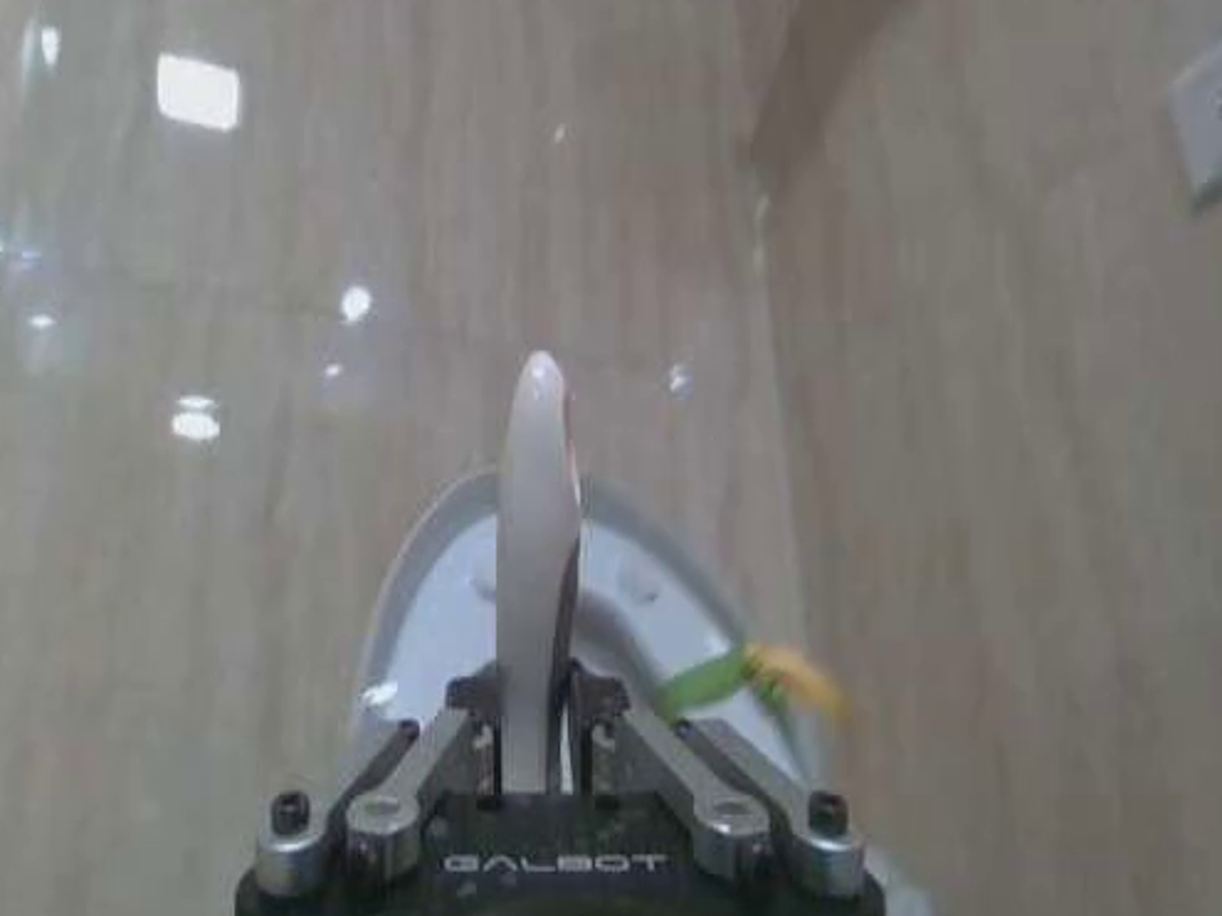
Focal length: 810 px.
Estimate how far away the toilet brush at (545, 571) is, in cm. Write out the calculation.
Actual size ≈ 2.0 cm
Endpoints: (498, 570), (579, 573)
Size in the image = √((579 - 498)² + (573 - 570)²) = 81 px
Depth = focal length · actual size / size in the image = 810 · 2.0 / 81 = 20.0 cm
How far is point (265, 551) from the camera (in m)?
0.908
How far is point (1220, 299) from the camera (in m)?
0.662
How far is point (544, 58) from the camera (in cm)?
122.0
